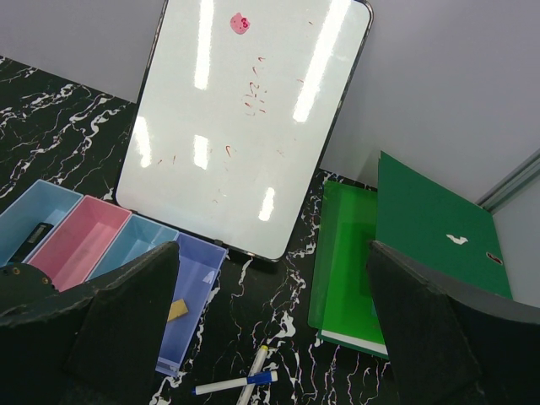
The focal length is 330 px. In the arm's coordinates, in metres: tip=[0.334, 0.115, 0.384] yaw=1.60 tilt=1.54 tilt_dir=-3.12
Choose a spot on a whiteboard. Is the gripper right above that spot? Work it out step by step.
Whiteboard: pixel (245, 126)
Where the gripper would land: (214, 391)
Error right in the image: about -0.001 m
Error up in the image: about 0.333 m
Image right, in the arm's axes = (cos(yaw), sin(yaw)) = (cos(1.60), sin(1.60)) = (-0.029, 1.000)
Image up, in the arm's axes = (-sin(yaw), cos(yaw)) = (-1.000, -0.029)
Move = error right * image right + error up * image up = -0.001 * (-0.029, 1.000) + 0.333 * (-1.000, -0.029) = (-0.333, -0.011) m
Target = tip + move = (0.334, 0.115) + (-0.333, -0.011) = (0.001, 0.104) m
Length of the move = sqrt((-0.333)^2 + (-0.011)^2) = 0.333 m
Lined up (within 0.02 m)? 0.333 >= 0.02, so no
